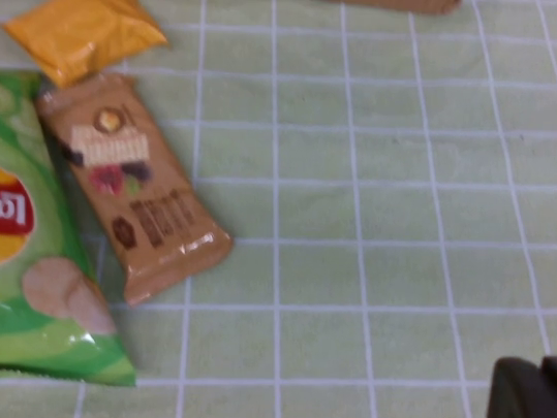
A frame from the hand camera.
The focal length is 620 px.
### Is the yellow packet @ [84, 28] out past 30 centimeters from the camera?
Yes.

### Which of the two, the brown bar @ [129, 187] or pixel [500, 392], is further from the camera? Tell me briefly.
Comparing pixel [500, 392] and the brown bar @ [129, 187], the more distant object is the brown bar @ [129, 187].

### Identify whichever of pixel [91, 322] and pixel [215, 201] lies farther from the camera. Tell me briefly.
Of the two, pixel [91, 322] and pixel [215, 201], the farther is pixel [215, 201].

